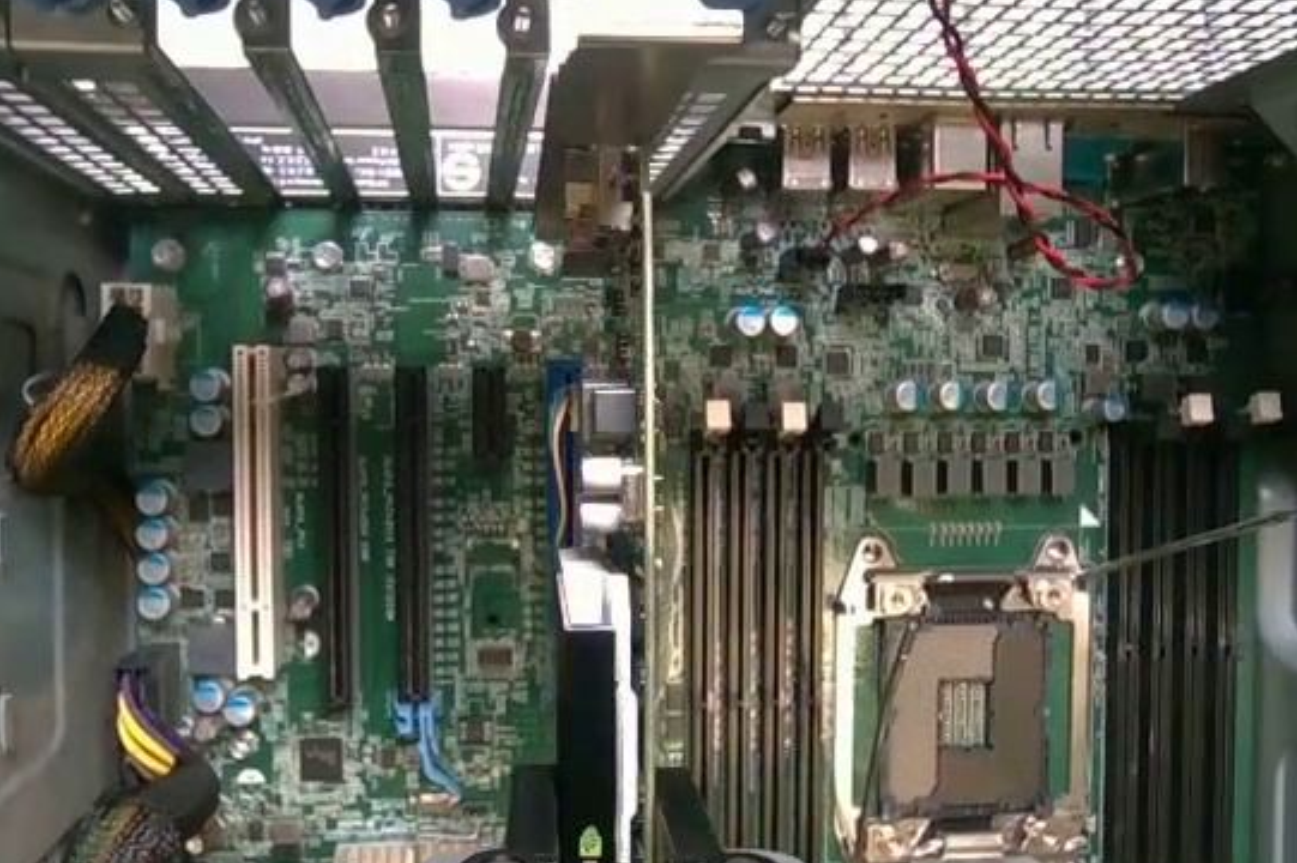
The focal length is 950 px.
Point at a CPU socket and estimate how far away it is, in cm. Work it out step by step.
Position in the image: (964, 693)
Endpoints: (835, 713), (1089, 713)
Size in the image = 1089 - 835 = 254 px
Actual size ~ 7.7 cm
Distance from the camera = focal length * actual size / size in the image = 950 * 7.7 / 254 = 28.8 cm
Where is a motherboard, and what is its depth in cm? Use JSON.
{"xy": [463, 578], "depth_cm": 26.0}
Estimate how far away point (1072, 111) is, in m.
0.237
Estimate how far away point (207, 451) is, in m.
0.248
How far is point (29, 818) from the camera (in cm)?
20.8
